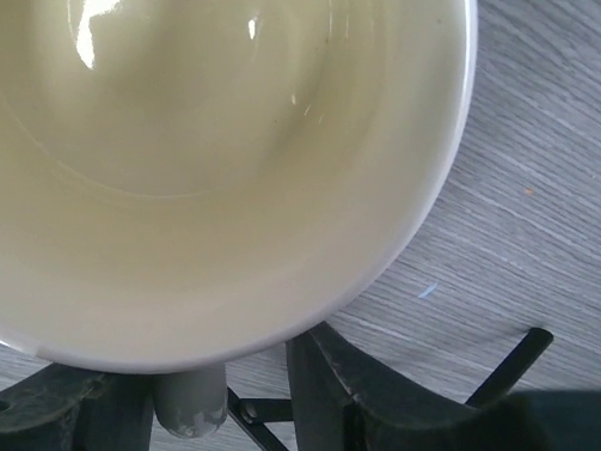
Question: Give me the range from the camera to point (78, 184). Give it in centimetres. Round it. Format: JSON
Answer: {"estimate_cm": 13}

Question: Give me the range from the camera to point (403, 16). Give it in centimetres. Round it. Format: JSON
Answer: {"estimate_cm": 9}

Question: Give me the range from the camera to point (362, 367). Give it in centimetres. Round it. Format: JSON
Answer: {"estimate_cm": 9}

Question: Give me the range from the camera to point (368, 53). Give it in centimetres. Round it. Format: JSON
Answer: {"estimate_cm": 11}

